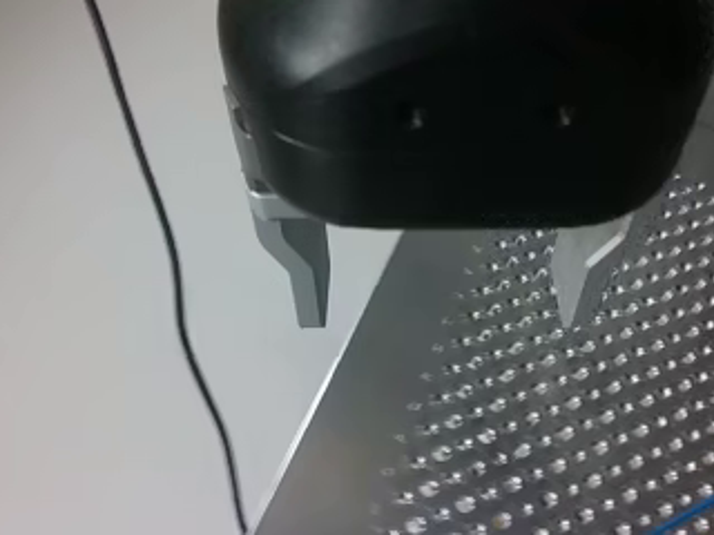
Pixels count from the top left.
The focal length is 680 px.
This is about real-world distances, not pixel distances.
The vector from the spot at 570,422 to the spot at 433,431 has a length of 3.1 inches.
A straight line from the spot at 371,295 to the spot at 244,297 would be 3.0 inches long.
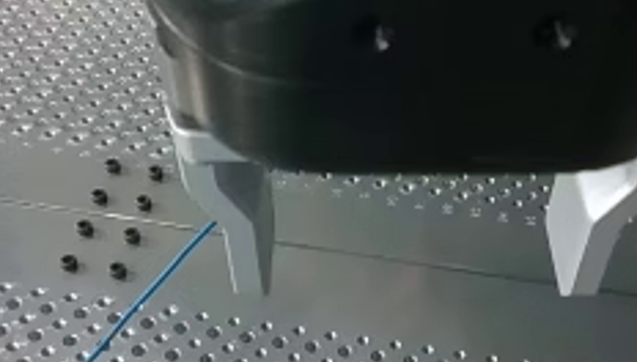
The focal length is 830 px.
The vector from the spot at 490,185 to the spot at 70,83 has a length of 12.9 inches.
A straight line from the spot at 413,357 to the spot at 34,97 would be 13.7 inches long.
